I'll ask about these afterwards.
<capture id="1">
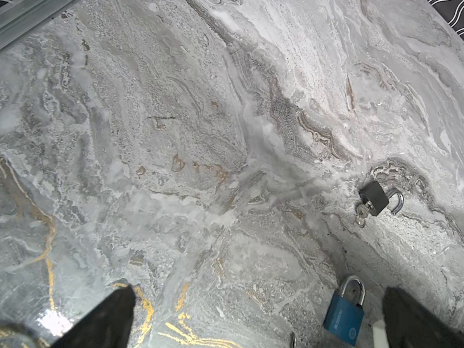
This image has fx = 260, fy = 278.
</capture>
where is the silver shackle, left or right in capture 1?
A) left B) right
B
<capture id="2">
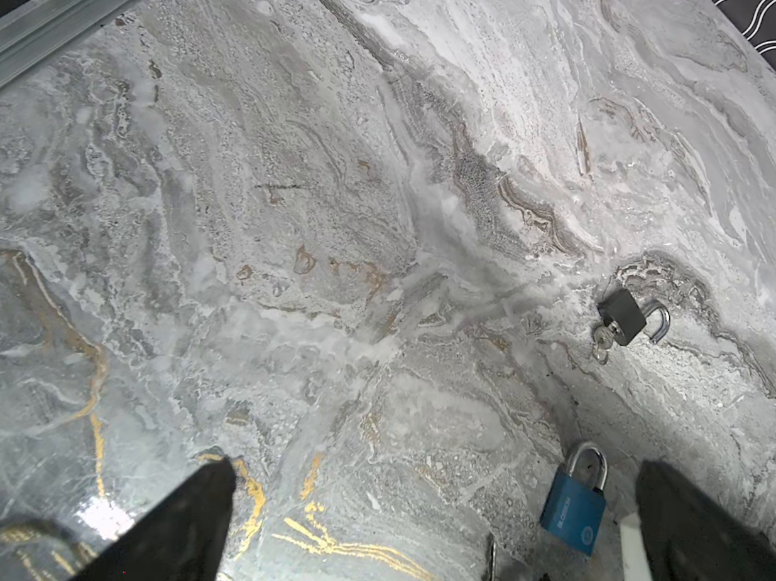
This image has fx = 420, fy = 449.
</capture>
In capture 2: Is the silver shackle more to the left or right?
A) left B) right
B
